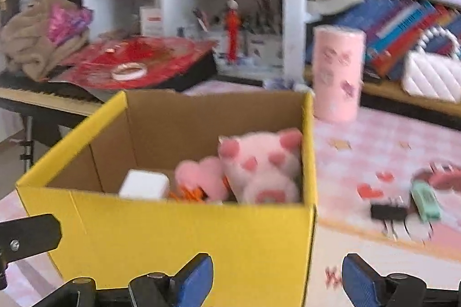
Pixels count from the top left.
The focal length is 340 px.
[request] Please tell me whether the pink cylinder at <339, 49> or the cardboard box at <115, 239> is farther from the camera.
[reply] pink cylinder
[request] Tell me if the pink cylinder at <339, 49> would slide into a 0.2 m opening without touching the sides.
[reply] yes
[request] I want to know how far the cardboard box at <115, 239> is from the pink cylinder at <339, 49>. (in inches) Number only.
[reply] 17.9
